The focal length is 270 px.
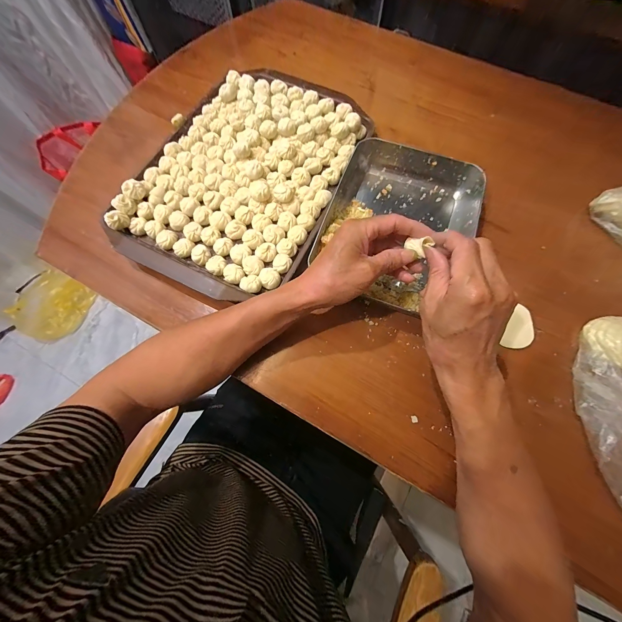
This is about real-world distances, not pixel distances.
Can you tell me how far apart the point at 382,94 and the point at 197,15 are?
90.4cm

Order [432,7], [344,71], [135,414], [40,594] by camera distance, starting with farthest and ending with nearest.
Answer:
[432,7] > [344,71] > [135,414] > [40,594]

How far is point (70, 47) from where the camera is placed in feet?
3.393

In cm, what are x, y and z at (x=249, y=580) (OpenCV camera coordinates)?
(-5.2, 23.0, 23.0)

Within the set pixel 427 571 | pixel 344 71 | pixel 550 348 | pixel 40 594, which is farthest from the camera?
pixel 344 71

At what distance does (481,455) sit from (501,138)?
563mm

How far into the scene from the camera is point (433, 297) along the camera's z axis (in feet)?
0.866

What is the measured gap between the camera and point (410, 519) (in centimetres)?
98.4

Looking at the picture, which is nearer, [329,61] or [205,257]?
[205,257]

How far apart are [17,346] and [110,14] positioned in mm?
1437

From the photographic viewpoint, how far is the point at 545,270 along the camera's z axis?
1.463ft

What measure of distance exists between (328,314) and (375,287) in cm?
7.2

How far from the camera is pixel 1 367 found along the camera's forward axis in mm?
1225

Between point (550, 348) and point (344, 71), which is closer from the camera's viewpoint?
point (550, 348)

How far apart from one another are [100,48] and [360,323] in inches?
62.10

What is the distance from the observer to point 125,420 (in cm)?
29.0

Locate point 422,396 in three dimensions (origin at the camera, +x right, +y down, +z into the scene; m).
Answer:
(0.141, 0.108, 0.339)

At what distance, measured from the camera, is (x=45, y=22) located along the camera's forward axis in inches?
37.57

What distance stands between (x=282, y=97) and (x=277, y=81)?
39 mm

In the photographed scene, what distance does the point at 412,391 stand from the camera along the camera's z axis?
342mm

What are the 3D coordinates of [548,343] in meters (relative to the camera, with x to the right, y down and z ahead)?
(0.312, 0.043, 0.354)

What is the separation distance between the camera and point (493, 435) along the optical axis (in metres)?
0.244
